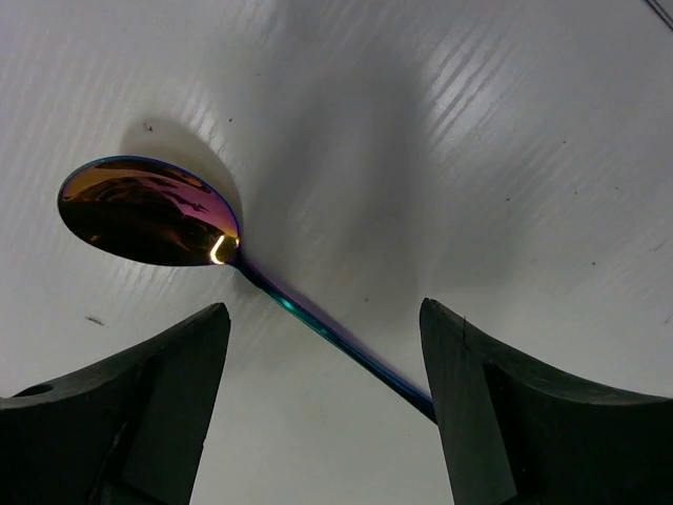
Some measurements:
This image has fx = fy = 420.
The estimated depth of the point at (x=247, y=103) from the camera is 13 cm.
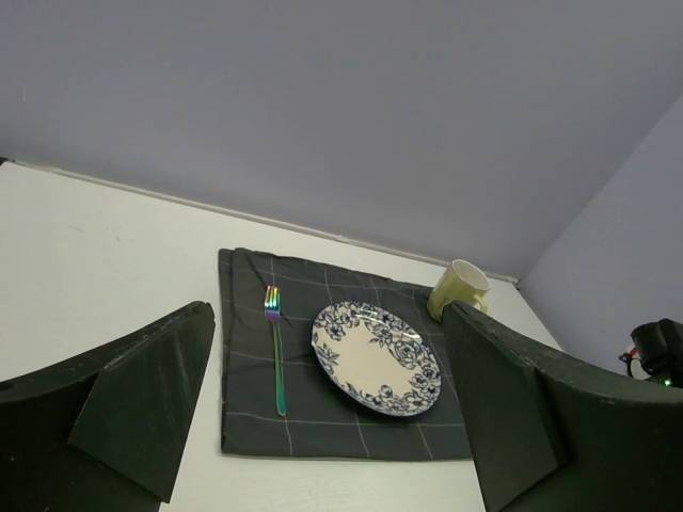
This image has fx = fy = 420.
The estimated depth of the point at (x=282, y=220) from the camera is 85 cm.
